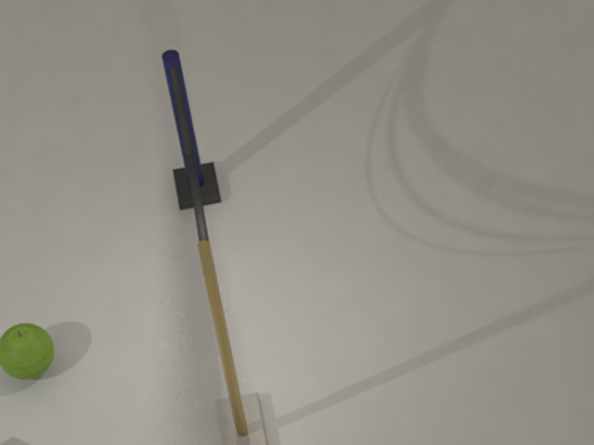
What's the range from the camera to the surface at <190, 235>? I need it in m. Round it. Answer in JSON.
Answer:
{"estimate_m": 2.5}
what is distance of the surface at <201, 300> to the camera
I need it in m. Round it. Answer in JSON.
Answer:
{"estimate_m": 2.4}
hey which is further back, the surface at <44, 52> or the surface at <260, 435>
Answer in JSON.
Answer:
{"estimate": "surface at <44, 52>"}
